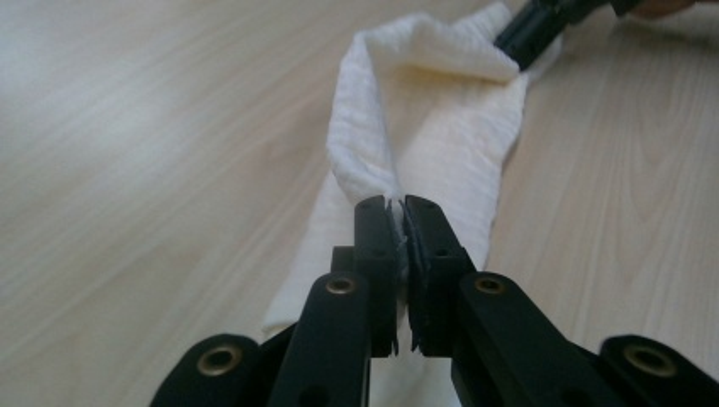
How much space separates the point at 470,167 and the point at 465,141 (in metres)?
0.018

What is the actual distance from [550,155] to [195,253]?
0.639 ft

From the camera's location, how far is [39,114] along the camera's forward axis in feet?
0.716

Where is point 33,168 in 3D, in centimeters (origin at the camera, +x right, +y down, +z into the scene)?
(-17.4, -1.9, 19.5)

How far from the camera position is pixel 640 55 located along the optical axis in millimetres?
269

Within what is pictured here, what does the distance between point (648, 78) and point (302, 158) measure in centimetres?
24.4

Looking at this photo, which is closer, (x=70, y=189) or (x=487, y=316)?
(x=487, y=316)

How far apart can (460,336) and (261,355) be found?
0.039 meters

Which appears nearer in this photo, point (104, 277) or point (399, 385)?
point (399, 385)

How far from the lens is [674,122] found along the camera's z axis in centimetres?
22.7

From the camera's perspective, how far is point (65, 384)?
5.41 inches

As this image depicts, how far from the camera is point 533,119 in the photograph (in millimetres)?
225

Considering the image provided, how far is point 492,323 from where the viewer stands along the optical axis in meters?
0.061

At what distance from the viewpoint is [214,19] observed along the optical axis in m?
0.282

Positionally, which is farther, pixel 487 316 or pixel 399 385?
pixel 399 385

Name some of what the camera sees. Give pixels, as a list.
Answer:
- cloth (373,160)

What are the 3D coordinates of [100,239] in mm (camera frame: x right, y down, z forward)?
(-122, 17, 172)

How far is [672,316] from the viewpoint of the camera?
157mm
